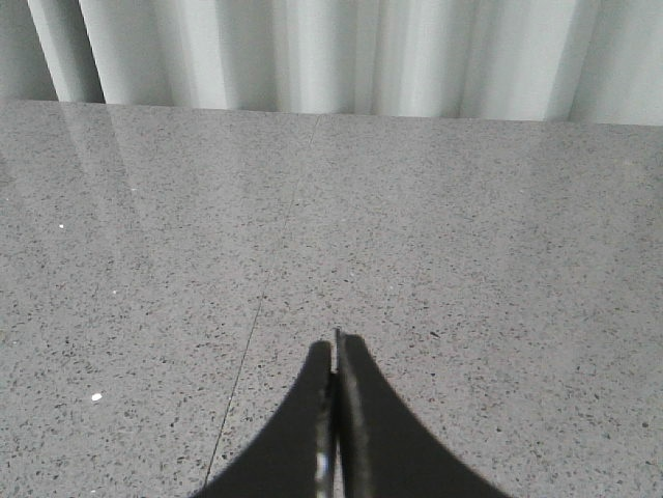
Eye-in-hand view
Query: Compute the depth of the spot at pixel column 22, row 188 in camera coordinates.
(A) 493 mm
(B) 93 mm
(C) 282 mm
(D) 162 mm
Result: A
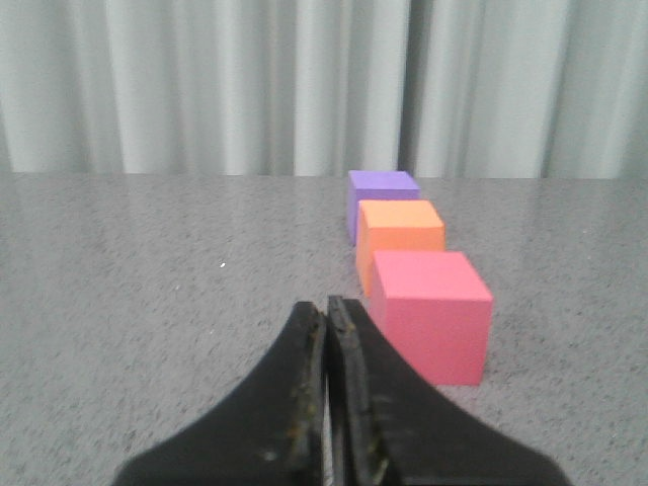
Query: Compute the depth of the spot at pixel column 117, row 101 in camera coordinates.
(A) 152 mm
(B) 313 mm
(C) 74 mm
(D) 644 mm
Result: D
